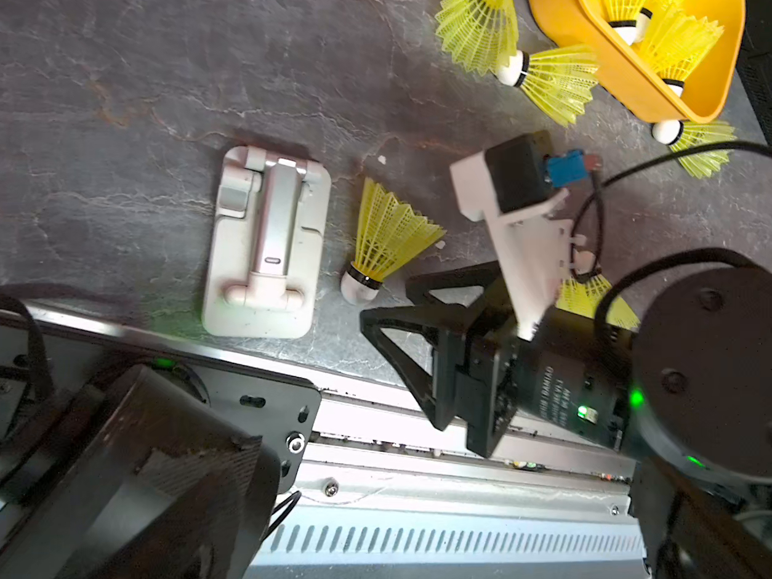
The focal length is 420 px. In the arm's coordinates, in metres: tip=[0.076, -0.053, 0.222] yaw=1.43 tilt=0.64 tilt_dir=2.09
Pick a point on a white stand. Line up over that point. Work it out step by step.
White stand: pixel (274, 188)
Where the gripper would land: (282, 312)
Gap right in the image: about -0.003 m
Gap up in the image: about 0.072 m
Image right, in the arm's axes = (cos(yaw), sin(yaw)) = (cos(1.43), sin(1.43)) = (0.140, 0.990)
Image up, in the arm's axes = (-sin(yaw), cos(yaw)) = (-0.990, 0.140)
Move = gap right * image right + gap up * image up = -0.003 * (0.140, 0.990) + 0.072 * (-0.990, 0.140) = (-0.072, 0.007) m
New position = tip + move = (0.076, -0.053) + (-0.072, 0.007) = (0.004, -0.046) m
Distance to move = sqrt((-0.072)^2 + 0.007^2) = 0.072 m
Lined up already (within 0.02 m)? 0.072 >= 0.02, so no
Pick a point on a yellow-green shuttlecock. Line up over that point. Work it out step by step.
Yellow-green shuttlecock: pixel (553, 75)
Where the gripper would land: (282, 312)
Gap right in the image: about 0.214 m
Gap up in the image: about 0.162 m
Image right, in the arm's axes = (cos(yaw), sin(yaw)) = (cos(1.43), sin(1.43)) = (0.140, 0.990)
Image up, in the arm's axes = (-sin(yaw), cos(yaw)) = (-0.990, 0.140)
Move = gap right * image right + gap up * image up = 0.214 * (0.140, 0.990) + 0.162 * (-0.990, 0.140) = (-0.130, 0.235) m
New position = tip + move = (0.076, -0.053) + (-0.130, 0.235) = (-0.054, 0.182) m
Distance to move = sqrt((-0.130)^2 + 0.235^2) = 0.269 m
Lined up already (within 0.02 m)? 0.269 >= 0.02, so no
